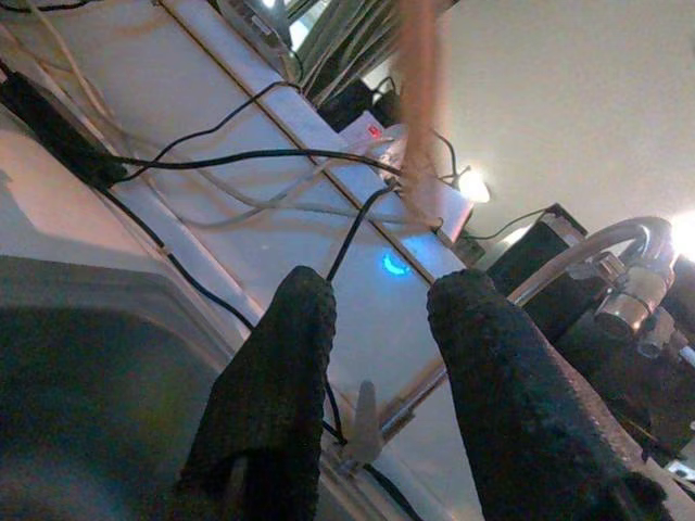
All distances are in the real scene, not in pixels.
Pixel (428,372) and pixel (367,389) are three inches apart.
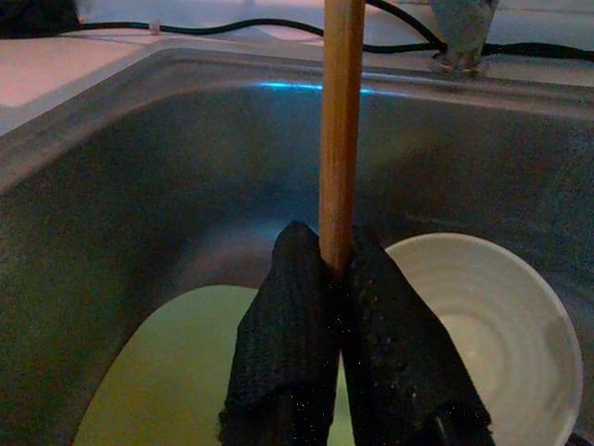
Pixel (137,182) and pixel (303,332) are eleven inches apart.
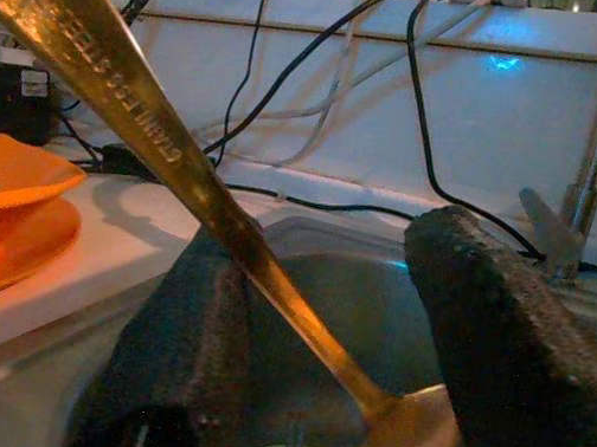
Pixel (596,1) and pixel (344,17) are eleven inches apart.
